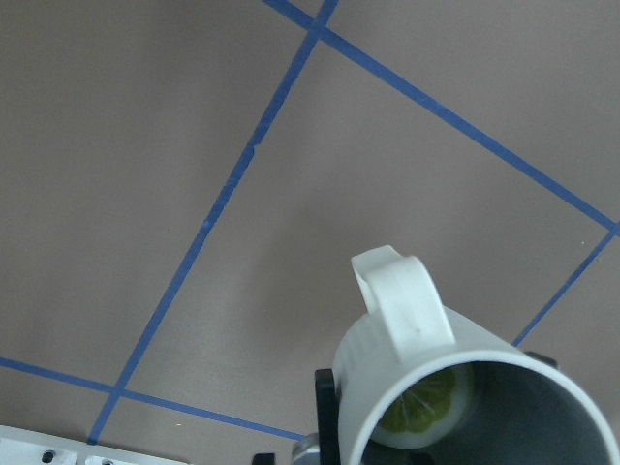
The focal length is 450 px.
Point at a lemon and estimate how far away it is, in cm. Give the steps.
Location: (431, 407)
Edge pixels: (383, 444), (472, 377)
Apparent size = √((472 − 383)² + (444 − 377)²) = 111 px
True size ≈ 5.4 cm
Depth = focal length × true size / apparent size = 450 × 5.4 / 111 = 21.9 cm
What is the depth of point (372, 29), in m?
0.353
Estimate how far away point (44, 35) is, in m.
0.314
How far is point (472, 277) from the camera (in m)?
0.485
